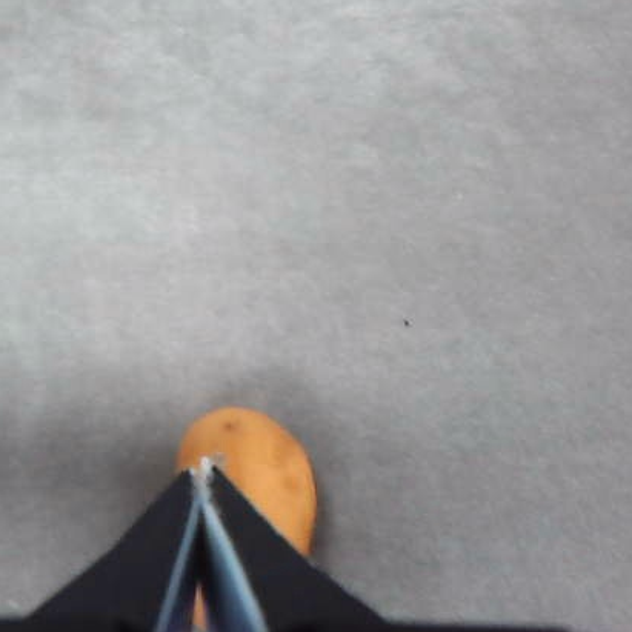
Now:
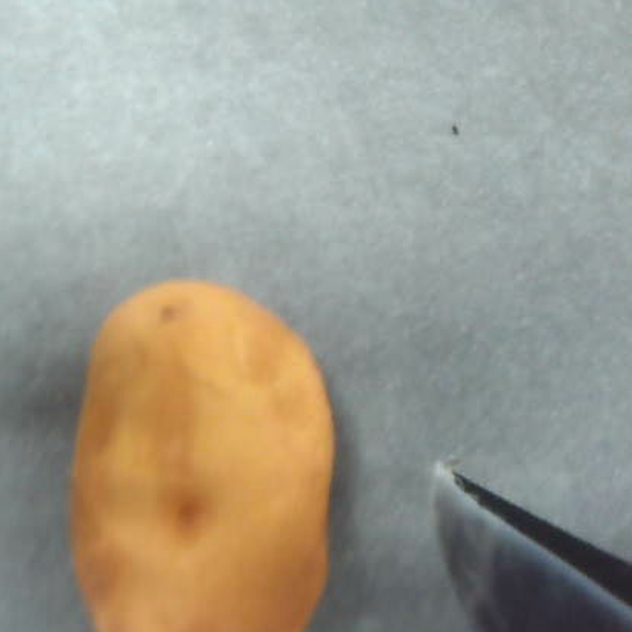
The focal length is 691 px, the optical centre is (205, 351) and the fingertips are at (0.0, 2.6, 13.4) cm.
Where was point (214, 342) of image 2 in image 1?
[254, 444]
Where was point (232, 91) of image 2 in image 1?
[268, 287]
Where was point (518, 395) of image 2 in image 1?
[434, 493]
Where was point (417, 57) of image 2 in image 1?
[386, 274]
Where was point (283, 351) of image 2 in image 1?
[291, 452]
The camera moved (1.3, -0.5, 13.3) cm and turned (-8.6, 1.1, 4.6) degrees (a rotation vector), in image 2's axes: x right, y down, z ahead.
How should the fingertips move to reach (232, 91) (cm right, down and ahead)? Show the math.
In image 1: (268, 287)
Lens distortion: small
With the camera's turn undone = (268, 287) rotated by (8.6, -1.1, -4.6) degrees = (246, 176)
Shift in y = 176 - 91 = 85 px
Pixels from centre = 176 - 351 = -175 px
Depth = (focal length * move down - pixels from centre * move ahead) / shift = (691 * (-0.5) - (-175) * 13.3) / 85 = (-345.5 - (-2327.5)) / 85 = 1982 / 85 = 23.3 cm
Right of the camera = (x - centre x) * depth / focal length = (232 - 205) * 23.3 / 691 = 0.9 cm
Down from the camera = (y - centre y) * depth / focal length = (91 - 351) * 23.3 / 691 = -8.8 cm
From the fingertips = (right, down, depth) - fingertips = (0.9, -8.8, 23.3) - (0.0, 2.6, 13.4) = (0.9, -11.4, 9.9) cm
Between the fingers? no
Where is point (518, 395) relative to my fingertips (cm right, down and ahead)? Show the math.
In image 1: (434, 493)
Lens distortion: small
With the camera's turn undone = (434, 493) rotated by (8.6, -1.1, -4.6) degrees = (422, 369)
Shift in x = 422 - 518 = -96 px
Pixels from centre = 422 - 205 = 217 px
Depth = (focal length * move right - pixels from centre * move ahead) / shift = (691 * 1.3 - 217 * 13.3) / (-96) = (898.3 - 2886.1) / (-96) = -1987.8 / (-96) = 20.7 cm
Right of the camera = (x - centre x) * depth / focal length = (518 - 205) * 20.7 / 691 = 9.4 cm
Down from the camera = (y - centre y) * depth / focal length = (395 - 351) * 20.7 / 691 = 1.3 cm
From the fingertips = (right, down, depth) - fingertips = (9.4, 1.3, 20.7) - (0.0, 2.6, 13.4) = (9.4, -1.3, 7.3) cm
Between the fingers? no
